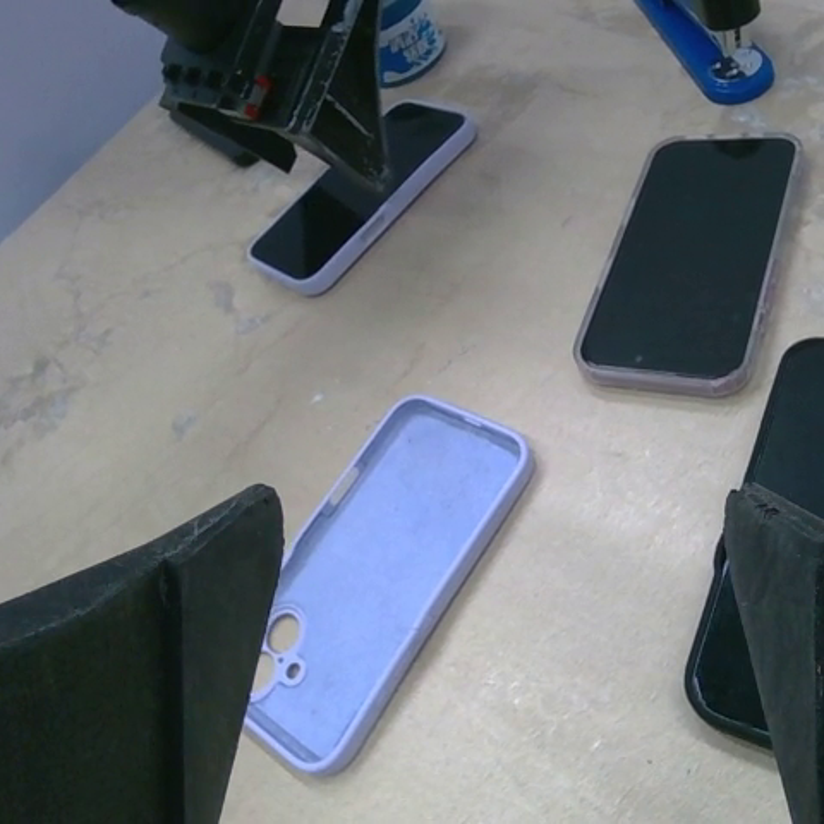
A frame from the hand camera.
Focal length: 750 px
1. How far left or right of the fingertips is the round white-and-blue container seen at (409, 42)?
left by 2.7 inches
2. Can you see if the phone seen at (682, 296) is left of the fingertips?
no
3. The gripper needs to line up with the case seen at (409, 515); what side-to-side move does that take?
left by 1.6 inches
